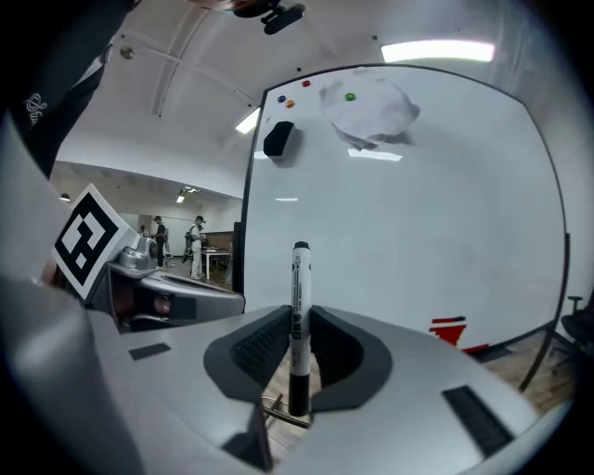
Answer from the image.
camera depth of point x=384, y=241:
264 millimeters
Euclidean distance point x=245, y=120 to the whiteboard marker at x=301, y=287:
2522 millimeters
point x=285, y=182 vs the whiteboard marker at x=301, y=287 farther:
point x=285, y=182
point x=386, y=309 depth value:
250 millimeters
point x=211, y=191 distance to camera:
2698 millimeters
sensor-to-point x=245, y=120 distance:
1662 millimeters
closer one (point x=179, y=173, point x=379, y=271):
point x=379, y=271
